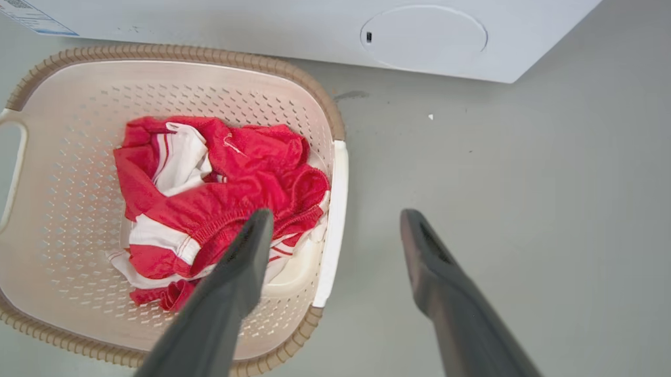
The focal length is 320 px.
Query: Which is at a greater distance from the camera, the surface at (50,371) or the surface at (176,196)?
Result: It's the surface at (50,371).
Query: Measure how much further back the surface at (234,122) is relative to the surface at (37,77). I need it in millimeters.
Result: 110 mm, approximately.
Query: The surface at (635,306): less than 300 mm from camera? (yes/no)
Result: no
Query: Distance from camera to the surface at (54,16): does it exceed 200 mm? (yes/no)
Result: yes
